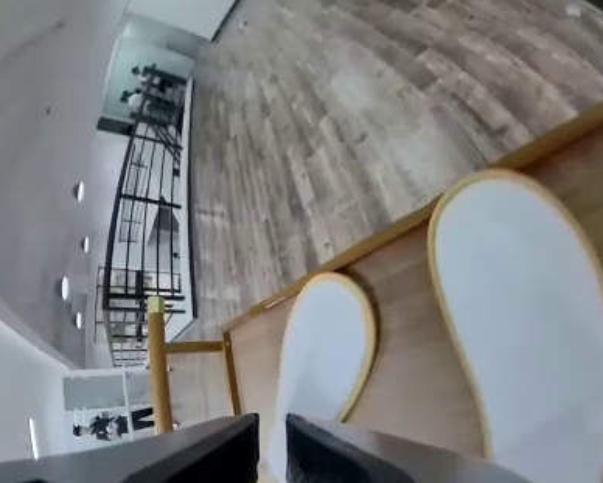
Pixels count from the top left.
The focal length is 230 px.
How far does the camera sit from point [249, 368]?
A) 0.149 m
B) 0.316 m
B
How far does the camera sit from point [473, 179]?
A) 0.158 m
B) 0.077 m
A
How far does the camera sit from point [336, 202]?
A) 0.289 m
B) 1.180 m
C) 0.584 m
B
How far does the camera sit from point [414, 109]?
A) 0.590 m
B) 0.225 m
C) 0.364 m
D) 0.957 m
D
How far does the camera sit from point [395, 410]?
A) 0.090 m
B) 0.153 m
B
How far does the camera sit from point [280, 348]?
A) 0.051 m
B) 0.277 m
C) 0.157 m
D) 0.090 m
B
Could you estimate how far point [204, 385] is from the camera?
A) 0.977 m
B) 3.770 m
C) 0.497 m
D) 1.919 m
D
